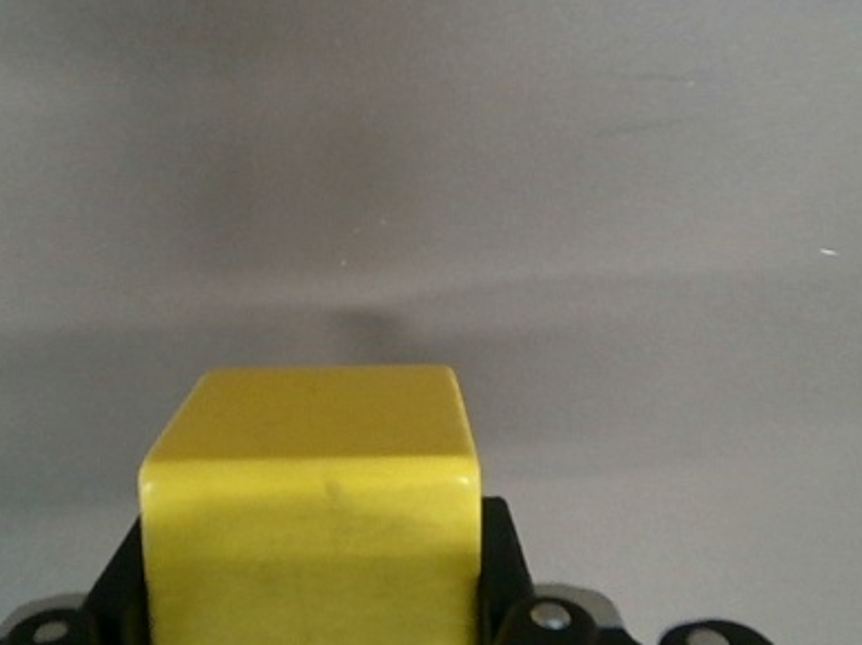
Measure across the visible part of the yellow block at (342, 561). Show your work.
Physical span ≈ 4.7 cm
Edges: (147, 561), (477, 561)
Span in the image = 477 − 147 = 330 px
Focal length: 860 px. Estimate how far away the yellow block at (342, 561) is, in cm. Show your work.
Distance = focal length × physical span / span in the image = 860 × 4.7 / 330 = 12.2 cm
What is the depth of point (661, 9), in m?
0.167
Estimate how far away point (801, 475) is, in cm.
21.0
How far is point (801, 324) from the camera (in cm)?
19.4
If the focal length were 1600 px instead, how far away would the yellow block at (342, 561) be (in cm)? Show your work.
Distance = focal length × physical span / span in the image = 1600 × 4.7 / 330 = 22.8 cm
